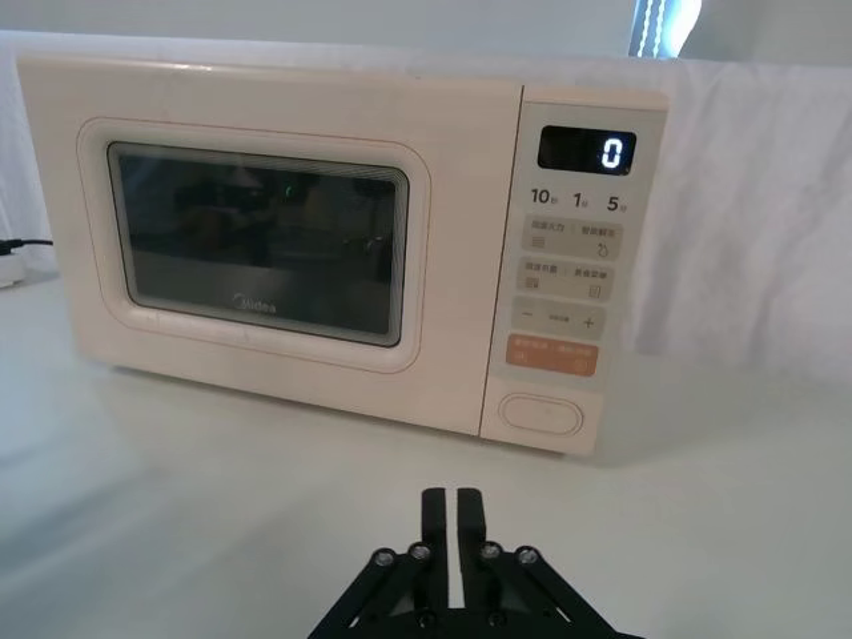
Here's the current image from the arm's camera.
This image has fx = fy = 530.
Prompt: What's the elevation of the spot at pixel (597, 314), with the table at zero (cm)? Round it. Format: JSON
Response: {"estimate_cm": 12}

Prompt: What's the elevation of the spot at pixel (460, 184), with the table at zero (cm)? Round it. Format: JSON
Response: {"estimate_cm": 19}

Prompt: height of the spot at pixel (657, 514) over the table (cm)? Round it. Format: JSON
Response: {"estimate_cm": 0}

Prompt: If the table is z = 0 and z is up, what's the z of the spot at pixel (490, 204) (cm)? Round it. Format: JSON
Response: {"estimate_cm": 18}

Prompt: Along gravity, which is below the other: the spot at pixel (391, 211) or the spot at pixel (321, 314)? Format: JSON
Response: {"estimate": "spot at pixel (321, 314)"}

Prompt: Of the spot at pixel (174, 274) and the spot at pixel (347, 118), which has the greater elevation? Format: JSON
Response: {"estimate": "spot at pixel (347, 118)"}

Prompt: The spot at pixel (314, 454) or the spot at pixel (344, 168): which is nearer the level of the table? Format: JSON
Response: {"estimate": "spot at pixel (314, 454)"}

